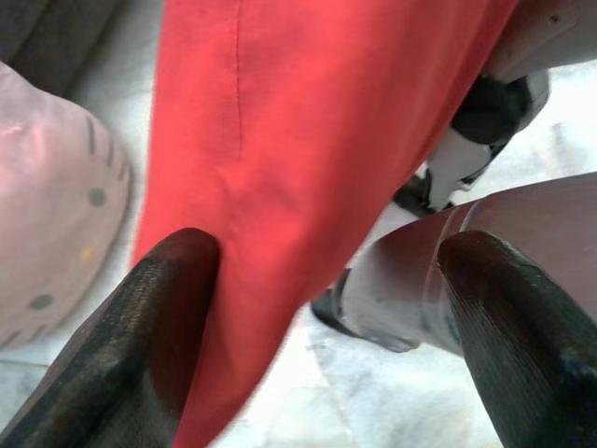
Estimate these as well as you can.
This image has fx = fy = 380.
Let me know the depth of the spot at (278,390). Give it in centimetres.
62.8 centimetres

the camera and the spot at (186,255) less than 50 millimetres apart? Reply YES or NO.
NO

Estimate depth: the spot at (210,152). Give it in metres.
0.091 metres

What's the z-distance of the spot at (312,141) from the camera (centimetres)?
7.0 centimetres

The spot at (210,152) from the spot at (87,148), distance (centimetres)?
59.7 centimetres

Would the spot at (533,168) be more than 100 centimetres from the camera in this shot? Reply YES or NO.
NO

